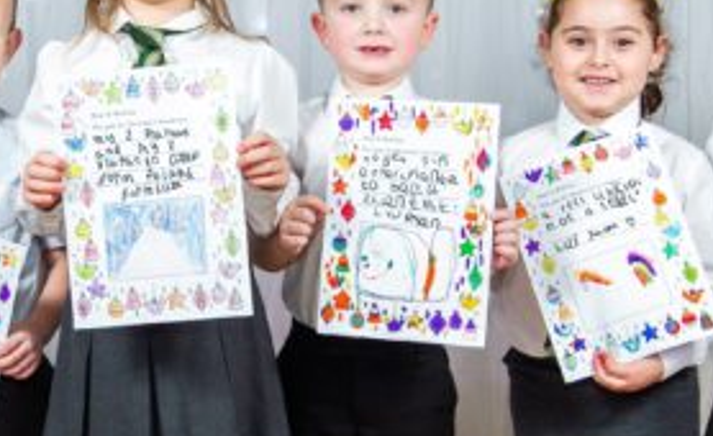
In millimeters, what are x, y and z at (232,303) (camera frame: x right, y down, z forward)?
(-181, 125, 2006)

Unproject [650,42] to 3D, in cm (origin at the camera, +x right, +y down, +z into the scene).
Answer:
(46, -28, 221)

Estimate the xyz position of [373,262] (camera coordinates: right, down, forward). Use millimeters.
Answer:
(25, 69, 2148)

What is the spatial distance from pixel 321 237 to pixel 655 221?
0.52 meters

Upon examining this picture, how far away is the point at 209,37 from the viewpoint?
216cm

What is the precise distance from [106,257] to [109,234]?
34 mm

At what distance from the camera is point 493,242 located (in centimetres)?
218

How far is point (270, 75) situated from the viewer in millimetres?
2167

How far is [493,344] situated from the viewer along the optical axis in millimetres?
3588

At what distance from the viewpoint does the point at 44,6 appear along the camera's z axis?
11.5ft

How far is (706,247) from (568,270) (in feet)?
0.73

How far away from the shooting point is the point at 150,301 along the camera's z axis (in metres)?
1.98

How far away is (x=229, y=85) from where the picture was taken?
199cm

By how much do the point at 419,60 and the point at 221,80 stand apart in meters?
1.61

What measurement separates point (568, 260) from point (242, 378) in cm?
53

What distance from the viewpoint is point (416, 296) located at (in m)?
2.14

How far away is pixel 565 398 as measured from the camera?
7.27 feet

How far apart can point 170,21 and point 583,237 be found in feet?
2.35
